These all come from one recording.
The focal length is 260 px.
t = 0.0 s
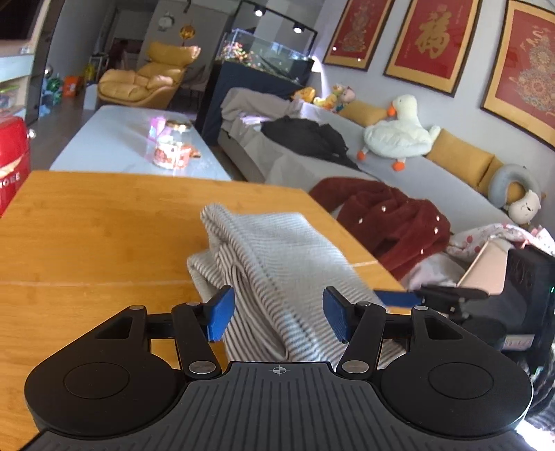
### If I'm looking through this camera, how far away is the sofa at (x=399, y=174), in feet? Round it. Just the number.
5

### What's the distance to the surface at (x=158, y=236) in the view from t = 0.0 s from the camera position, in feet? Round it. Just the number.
1

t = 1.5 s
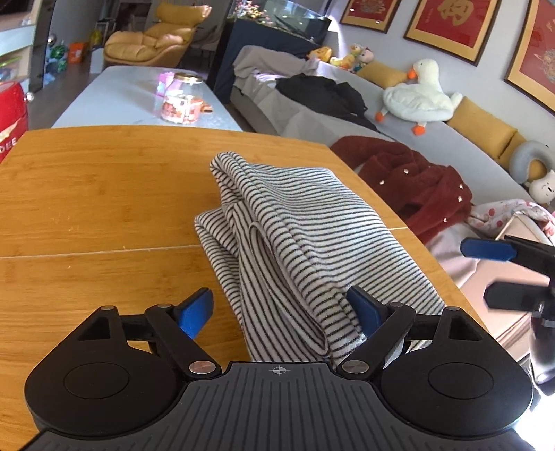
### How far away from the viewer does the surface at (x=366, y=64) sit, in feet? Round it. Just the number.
6

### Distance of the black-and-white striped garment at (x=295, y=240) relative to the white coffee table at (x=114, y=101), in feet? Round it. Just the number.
3

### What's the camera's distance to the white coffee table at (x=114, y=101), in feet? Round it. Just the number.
2

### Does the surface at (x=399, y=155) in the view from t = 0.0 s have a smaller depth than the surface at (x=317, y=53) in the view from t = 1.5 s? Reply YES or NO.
YES

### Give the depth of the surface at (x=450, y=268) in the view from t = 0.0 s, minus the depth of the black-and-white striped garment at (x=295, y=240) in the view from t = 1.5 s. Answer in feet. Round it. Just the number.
2

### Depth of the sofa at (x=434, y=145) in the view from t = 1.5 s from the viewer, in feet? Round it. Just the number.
4

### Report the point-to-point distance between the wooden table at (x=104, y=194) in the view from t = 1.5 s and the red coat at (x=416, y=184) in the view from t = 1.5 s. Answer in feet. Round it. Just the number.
3

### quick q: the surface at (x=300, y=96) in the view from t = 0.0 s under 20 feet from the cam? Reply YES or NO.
YES

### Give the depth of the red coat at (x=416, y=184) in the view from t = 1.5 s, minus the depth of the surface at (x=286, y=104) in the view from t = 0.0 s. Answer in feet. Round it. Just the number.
-5

